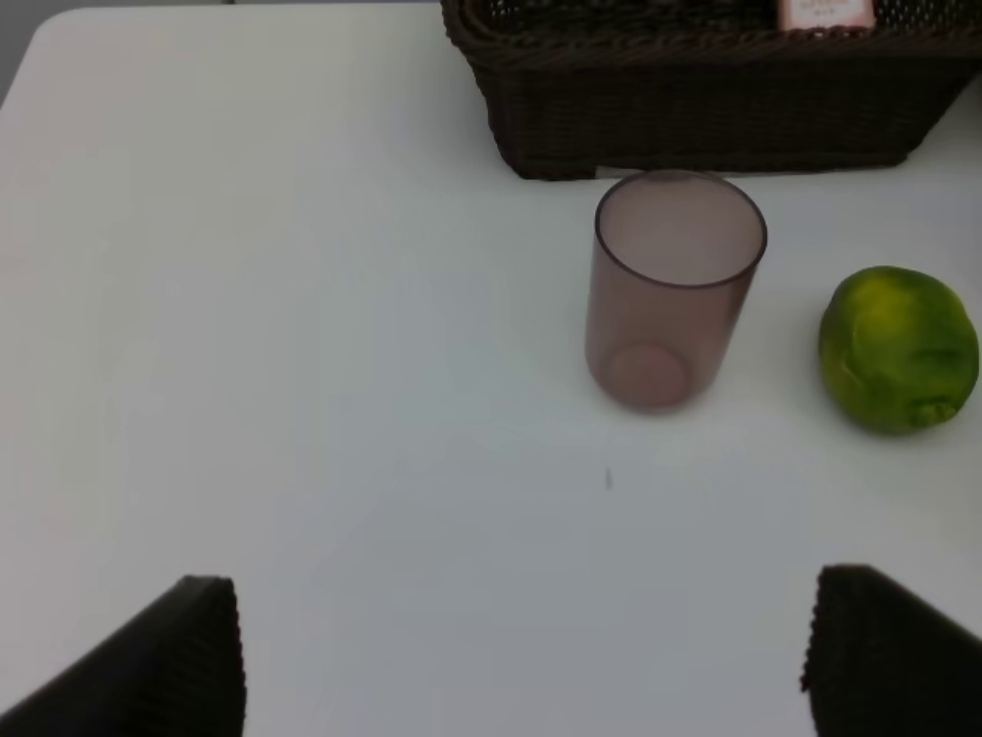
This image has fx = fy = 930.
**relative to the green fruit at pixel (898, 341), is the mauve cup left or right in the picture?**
left

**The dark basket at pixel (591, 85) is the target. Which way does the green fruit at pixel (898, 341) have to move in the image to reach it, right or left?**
left

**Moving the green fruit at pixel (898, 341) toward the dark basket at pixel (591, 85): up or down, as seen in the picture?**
up

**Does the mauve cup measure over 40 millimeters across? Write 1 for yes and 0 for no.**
1

